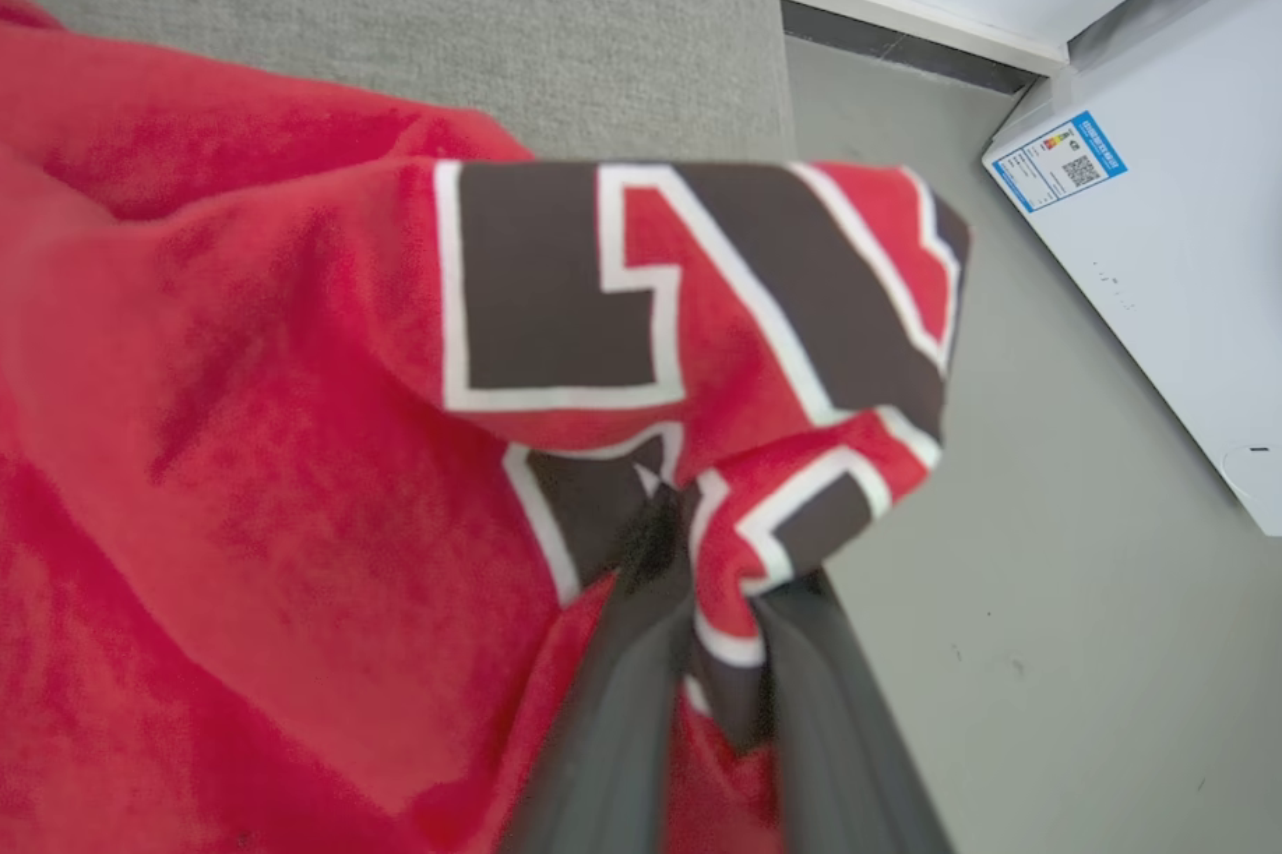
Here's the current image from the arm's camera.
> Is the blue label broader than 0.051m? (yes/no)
yes
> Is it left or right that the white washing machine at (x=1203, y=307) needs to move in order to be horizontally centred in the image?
left
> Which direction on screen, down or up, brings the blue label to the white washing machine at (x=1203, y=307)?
down
